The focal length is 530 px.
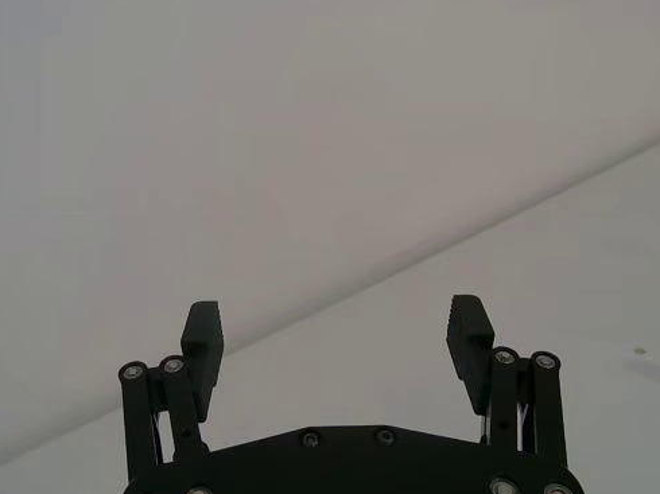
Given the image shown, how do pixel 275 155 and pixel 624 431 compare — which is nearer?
pixel 624 431

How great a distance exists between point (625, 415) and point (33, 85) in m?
0.351

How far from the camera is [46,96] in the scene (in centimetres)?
29.8

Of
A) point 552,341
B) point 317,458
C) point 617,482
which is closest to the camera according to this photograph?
point 317,458

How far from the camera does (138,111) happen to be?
324 millimetres

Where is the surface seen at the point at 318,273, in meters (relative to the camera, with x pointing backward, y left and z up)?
(-0.421, 0.009, -0.021)

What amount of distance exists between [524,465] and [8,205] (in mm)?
324

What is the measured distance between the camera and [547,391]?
0.130 meters

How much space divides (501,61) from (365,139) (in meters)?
0.130

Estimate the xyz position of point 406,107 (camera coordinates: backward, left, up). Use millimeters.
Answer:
(-396, -56, 104)

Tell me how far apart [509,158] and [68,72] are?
34.2cm

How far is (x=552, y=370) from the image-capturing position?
13.6 cm

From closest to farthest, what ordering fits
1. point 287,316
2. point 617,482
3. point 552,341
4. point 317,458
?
point 317,458 → point 617,482 → point 552,341 → point 287,316

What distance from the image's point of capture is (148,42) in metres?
0.311

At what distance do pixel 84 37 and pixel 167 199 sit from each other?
0.358 feet

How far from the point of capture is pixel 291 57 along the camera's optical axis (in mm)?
346

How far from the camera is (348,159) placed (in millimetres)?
392

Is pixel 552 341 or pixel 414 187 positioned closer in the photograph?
pixel 552 341

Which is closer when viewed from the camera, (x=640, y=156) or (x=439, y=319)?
(x=439, y=319)

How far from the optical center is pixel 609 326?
0.298m

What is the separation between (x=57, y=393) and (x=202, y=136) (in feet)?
0.716

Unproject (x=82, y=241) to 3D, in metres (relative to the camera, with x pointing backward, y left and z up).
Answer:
(-0.343, 0.162, 0.004)

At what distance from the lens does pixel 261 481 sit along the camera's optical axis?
96 mm
